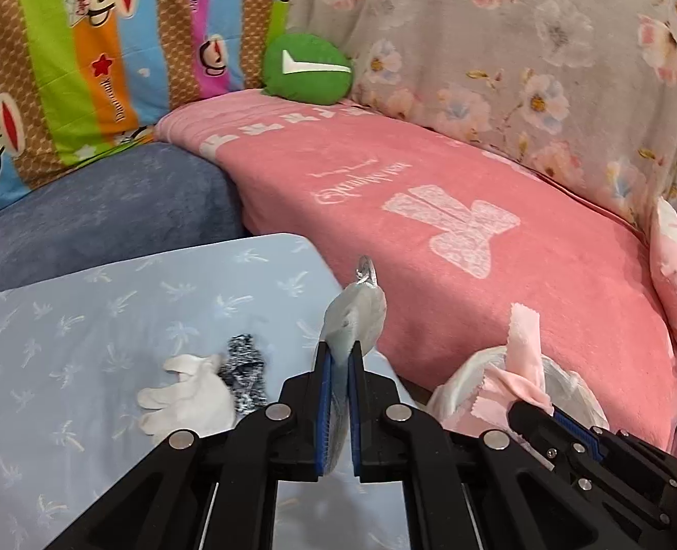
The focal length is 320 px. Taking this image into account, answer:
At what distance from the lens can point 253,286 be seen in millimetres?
426

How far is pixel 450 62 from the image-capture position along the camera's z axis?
2.575 feet

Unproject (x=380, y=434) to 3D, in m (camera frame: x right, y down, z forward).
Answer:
(0.011, 0.041, 0.073)

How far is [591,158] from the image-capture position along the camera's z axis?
0.651 metres

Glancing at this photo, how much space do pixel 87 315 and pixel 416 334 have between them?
19.66 inches

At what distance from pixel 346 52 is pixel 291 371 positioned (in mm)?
1198

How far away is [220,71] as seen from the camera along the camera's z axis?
2.805 ft

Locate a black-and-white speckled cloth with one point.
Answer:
(246, 372)

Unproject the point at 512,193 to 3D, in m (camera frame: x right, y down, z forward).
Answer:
(0.429, -0.201, 0.677)

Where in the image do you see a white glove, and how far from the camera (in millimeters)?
(189, 397), 277 millimeters

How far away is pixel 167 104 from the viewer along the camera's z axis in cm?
79.7

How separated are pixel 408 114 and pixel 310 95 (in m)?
0.371

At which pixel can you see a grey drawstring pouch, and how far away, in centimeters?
(354, 318), 13.4 centimeters

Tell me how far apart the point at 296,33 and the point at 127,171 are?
0.830m

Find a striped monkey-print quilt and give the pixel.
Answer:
(78, 38)

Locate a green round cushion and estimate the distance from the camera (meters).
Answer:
[307,69], 0.984 meters

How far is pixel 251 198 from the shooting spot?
65.5 cm

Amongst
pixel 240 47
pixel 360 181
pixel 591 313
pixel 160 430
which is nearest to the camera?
pixel 160 430

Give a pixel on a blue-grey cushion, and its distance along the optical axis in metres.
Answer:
[104, 207], 0.547 metres

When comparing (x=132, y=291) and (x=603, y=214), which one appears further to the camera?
(x=603, y=214)

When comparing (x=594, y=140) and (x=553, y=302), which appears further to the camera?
(x=594, y=140)

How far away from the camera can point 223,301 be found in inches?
15.61

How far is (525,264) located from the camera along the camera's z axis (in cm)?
47.5
